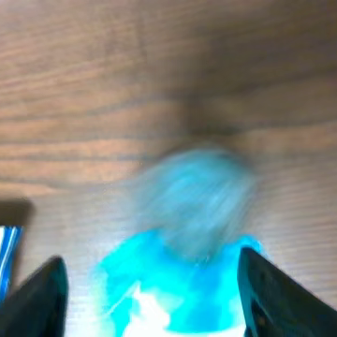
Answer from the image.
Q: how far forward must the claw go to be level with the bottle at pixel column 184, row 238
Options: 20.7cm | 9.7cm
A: 9.7cm
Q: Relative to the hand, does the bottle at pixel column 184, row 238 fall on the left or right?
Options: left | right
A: right
